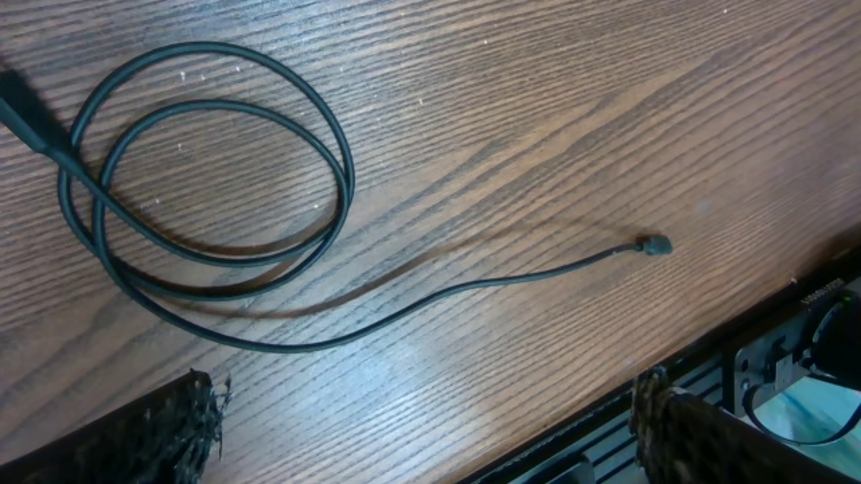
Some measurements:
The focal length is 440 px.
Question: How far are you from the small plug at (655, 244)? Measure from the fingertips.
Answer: 0.236 metres.

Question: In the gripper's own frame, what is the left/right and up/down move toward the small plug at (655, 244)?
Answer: 0.144 metres to the right; 0.052 metres down.

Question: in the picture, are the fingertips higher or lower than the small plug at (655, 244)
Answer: Lower.

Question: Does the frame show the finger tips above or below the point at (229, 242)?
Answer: Below.

